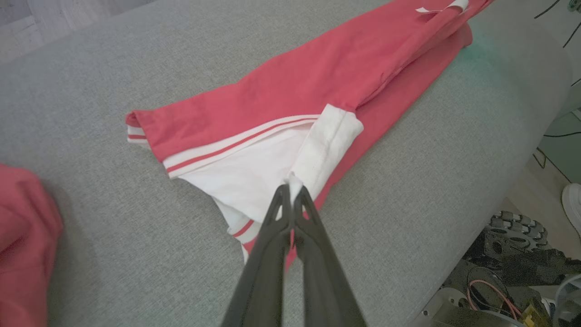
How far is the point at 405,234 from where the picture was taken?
0.214m

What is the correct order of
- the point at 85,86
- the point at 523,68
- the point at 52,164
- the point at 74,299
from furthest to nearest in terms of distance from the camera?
1. the point at 523,68
2. the point at 85,86
3. the point at 52,164
4. the point at 74,299

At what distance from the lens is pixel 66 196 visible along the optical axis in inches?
6.92

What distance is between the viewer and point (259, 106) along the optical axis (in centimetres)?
20.8

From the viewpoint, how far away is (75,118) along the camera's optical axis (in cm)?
20.0

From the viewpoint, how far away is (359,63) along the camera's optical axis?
24.2 centimetres

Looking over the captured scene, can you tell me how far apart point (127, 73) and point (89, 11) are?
86.4cm

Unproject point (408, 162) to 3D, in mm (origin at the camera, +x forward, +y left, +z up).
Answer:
(234, -125, 12)

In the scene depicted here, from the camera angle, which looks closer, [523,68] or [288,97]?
[288,97]

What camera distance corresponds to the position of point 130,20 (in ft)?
0.848

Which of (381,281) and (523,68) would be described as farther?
(523,68)

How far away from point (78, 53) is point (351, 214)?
33.9cm

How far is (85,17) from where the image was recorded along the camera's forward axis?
2.333 feet

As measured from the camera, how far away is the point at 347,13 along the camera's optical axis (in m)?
0.288

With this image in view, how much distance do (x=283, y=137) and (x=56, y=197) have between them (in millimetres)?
195

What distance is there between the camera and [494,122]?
27.8cm

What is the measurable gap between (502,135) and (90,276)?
0.459 m

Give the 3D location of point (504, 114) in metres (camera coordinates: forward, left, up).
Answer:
(0.286, -0.288, 0.080)

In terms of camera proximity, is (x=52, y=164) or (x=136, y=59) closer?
(x=52, y=164)

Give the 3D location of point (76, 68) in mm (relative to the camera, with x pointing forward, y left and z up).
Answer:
(222, 227, 111)

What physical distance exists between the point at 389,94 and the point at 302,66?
0.101 m

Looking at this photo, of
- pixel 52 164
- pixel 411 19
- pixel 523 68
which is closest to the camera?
pixel 52 164

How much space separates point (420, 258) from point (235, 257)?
0.174m
